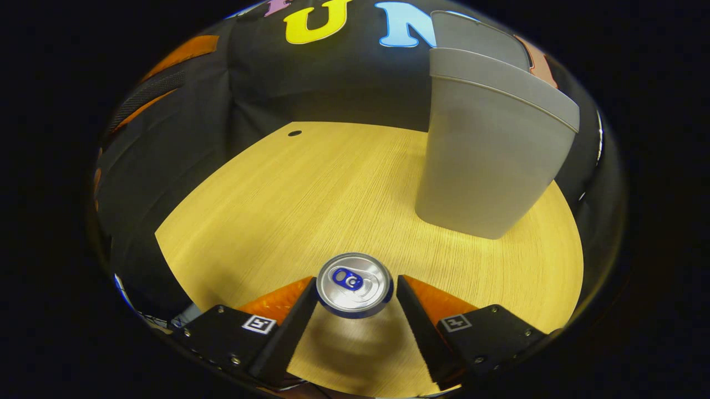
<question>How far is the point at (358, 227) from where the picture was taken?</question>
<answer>268 millimetres</answer>
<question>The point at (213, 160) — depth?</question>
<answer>697 millimetres</answer>
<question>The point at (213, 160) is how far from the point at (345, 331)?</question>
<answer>1040 millimetres</answer>
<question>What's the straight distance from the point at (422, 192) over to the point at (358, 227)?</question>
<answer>114 millimetres</answer>
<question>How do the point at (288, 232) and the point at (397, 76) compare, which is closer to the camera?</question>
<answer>the point at (288, 232)</answer>
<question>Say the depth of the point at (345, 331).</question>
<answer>157 millimetres</answer>
